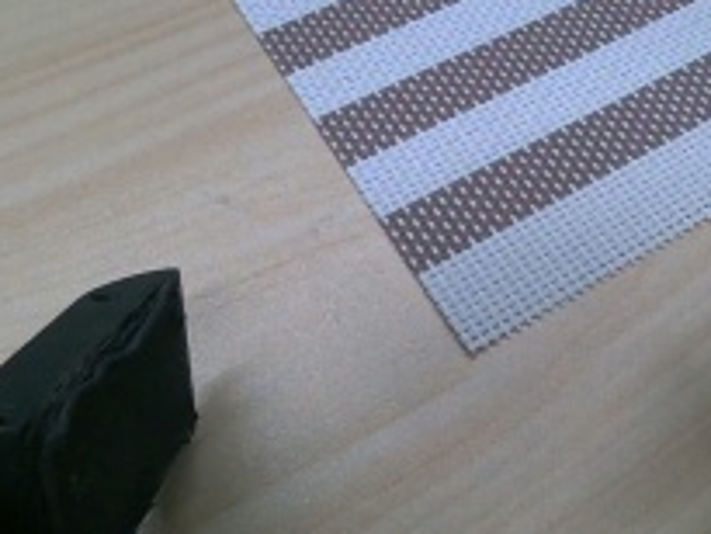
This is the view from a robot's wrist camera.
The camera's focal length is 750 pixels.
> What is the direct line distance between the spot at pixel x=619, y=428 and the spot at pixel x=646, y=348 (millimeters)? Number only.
13
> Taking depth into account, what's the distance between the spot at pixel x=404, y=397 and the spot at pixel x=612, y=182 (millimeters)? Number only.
49
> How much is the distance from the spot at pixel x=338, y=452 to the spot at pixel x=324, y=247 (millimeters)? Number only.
32
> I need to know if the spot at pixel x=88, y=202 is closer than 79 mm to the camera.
nope
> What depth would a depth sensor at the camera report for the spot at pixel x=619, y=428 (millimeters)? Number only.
100
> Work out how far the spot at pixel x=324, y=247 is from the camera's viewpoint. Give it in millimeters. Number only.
116
